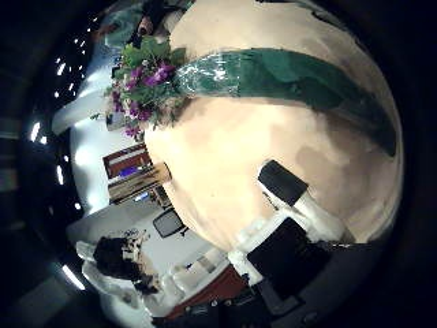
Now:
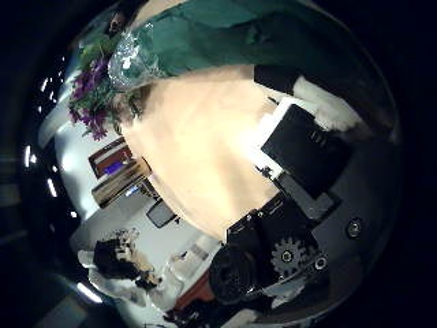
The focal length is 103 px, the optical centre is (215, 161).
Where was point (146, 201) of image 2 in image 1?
[154, 209]
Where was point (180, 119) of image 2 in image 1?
[219, 130]
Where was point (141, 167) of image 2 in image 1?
[159, 173]
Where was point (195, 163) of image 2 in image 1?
[226, 169]
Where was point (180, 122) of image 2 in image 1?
[218, 132]
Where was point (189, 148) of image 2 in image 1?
[222, 155]
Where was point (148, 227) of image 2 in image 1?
[152, 234]
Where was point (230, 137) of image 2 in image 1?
[263, 146]
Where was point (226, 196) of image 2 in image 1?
[251, 201]
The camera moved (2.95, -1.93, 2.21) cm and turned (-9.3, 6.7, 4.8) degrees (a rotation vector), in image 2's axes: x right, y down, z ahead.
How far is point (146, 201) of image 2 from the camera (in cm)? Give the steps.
Match in image 1: (154, 209)
Lens distortion: too large to triangulate
Estimated depth ≈ 221.1 cm
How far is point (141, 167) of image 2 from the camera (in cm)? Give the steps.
Match in image 1: (159, 173)
Lens distortion: too large to triangulate
Estimated depth ≈ 37.5 cm
